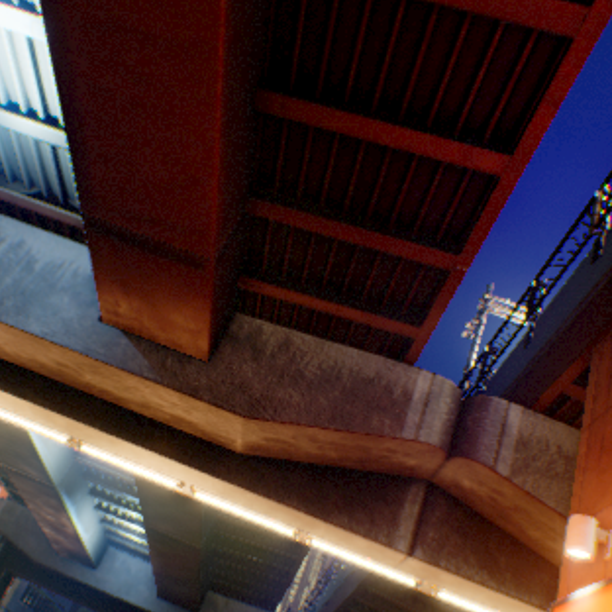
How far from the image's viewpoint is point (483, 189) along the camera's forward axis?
9169 mm

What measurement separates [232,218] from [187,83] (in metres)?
2.49

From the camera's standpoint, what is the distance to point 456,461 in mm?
10948

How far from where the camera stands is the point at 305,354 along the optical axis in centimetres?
1141

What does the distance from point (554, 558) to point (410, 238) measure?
627 centimetres

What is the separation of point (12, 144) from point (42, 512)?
17783mm

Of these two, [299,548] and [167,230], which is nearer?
[167,230]

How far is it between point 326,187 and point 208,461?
5.31m

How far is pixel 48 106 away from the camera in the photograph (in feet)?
33.7

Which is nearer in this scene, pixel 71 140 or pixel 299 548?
pixel 71 140

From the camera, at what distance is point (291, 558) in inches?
865

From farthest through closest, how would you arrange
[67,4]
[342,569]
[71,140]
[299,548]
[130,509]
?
[342,569], [130,509], [299,548], [71,140], [67,4]

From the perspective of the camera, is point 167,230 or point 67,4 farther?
point 167,230

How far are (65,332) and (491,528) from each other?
8513mm

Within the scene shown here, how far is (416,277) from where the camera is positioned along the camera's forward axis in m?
10.5

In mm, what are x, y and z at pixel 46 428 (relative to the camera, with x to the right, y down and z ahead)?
(-5324, 2530, 12190)

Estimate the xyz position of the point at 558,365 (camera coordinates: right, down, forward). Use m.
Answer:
(4.21, 1.10, 10.96)

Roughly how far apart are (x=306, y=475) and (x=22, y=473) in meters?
13.7

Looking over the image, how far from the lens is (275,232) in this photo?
421 inches

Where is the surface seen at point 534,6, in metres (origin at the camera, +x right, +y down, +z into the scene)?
(2.23, -2.89, 7.06)

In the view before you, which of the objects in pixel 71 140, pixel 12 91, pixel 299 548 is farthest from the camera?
pixel 299 548

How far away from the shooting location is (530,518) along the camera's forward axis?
10.7 metres

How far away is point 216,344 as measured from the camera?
1124 cm
